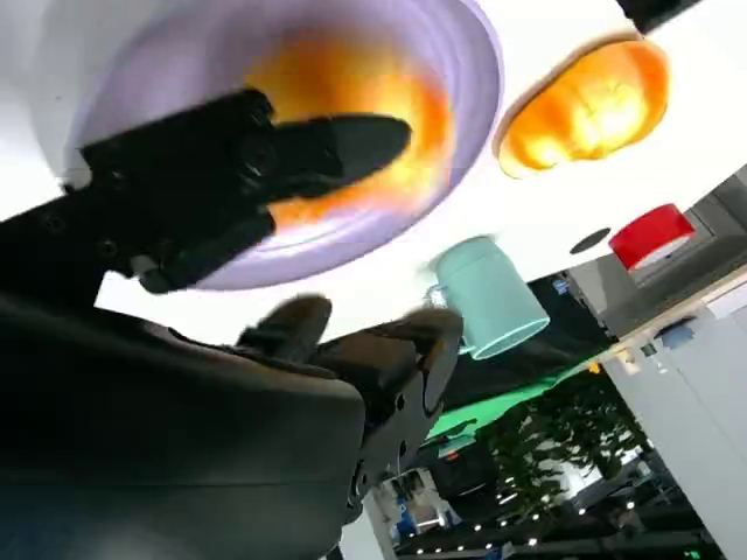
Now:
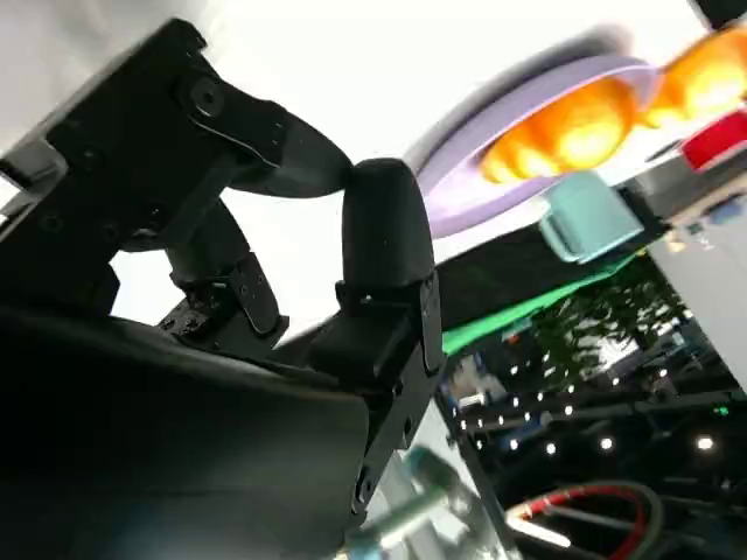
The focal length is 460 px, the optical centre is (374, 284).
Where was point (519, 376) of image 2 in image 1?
[474, 502]
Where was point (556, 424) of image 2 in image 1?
[518, 557]
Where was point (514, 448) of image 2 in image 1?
out of view
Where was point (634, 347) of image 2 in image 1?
[597, 474]
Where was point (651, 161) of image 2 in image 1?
[578, 254]
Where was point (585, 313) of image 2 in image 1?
[546, 433]
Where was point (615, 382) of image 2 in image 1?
[580, 512]
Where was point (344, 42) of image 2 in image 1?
out of view
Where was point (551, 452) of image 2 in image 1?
out of view
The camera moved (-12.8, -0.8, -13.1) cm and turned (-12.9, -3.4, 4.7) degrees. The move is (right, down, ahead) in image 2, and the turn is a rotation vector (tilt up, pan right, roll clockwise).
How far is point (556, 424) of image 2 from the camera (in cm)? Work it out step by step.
Same point in image 1: (518, 557)
Lens distortion: small
Corrected for the turn = (518, 557) rotated by (12.9, 3.4, -4.7) degrees = (550, 423)
Shift in x = 550 − 556 = -6 px, too small to triangulate
Estimated depth ≈ 436.6 cm
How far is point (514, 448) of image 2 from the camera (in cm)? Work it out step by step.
Same point in image 1: out of view, so can't triangulate
Estimated depth ≈ 445.1 cm
